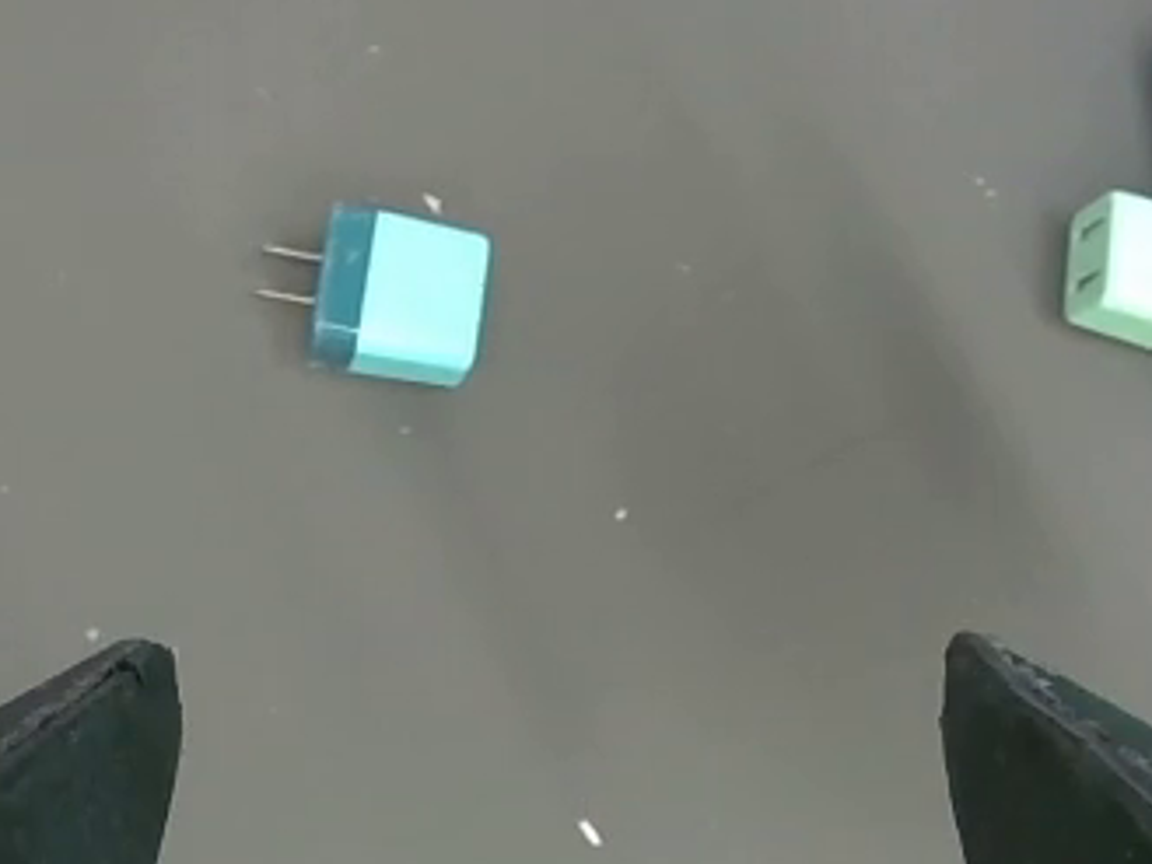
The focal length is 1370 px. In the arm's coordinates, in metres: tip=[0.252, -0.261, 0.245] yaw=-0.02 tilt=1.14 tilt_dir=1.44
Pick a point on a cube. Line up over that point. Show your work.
Cube: pixel (1146, 264)
Going straight down, the gripper lands at: (365, 782)
Offset right in the image ≈ 0.233 m
Offset up in the image ≈ 0.159 m
Image right, in the arm's axes = (cos(yaw), sin(yaw)) = (cos(-0.02), sin(-0.02)) = (1.000, -0.020)
Image up, in the arm's axes = (-sin(yaw), cos(yaw)) = (0.020, 1.000)
Move = offset right × image right + offset up × image up = 0.233 × (1.000, -0.020) + 0.159 × (0.020, 1.000) = (0.236, 0.154) m
Goal = tip + move = (0.252, -0.261) + (0.236, 0.154) = (0.488, -0.107) m
Distance to move = √(0.236² + 0.154²) = 0.282 m
Lined up before the move (within 0.02 m)? 0.282 ≥ 0.02, so no
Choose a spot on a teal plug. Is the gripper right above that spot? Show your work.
Teal plug: pixel (400, 274)
Going straight down, the gripper lands at: (365, 782)
Offset right in the image ≈ 0.002 m
Offset up in the image ≈ 0.133 m
Image right, in the arm's axes = (cos(yaw), sin(yaw)) = (cos(-0.02), sin(-0.02)) = (1.000, -0.020)
Image up, in the arm's axes = (-sin(yaw), cos(yaw)) = (0.020, 1.000)
Move = offset right × image right + offset up × image up = 0.002 × (1.000, -0.020) + 0.133 × (0.020, 1.000) = (0.005, 0.133) m
Goal = tip + move = (0.252, -0.261) + (0.005, 0.133) = (0.257, -0.128) m
Distance to move = √(0.005² + 0.133²) = 0.133 m
Lined up (within 0.02 m)? 0.133 ≥ 0.02, so no
